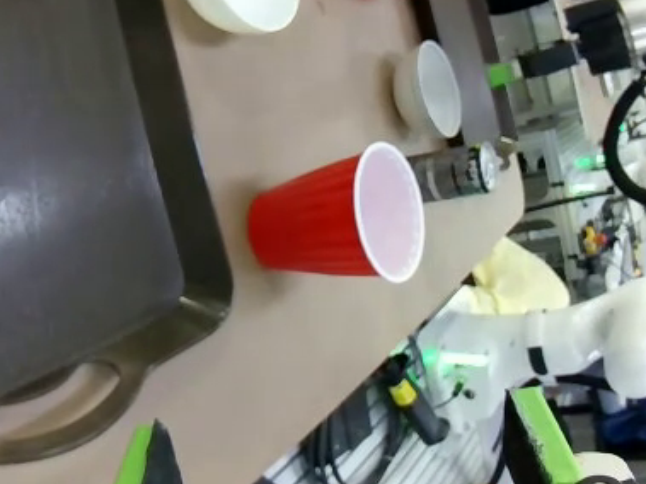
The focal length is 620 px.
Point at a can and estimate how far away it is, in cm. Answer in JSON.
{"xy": [459, 171], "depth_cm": 58.8}
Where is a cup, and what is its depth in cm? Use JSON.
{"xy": [345, 218], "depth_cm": 39.1}
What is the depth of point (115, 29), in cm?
37.2
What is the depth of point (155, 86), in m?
0.380
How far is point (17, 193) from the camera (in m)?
0.299
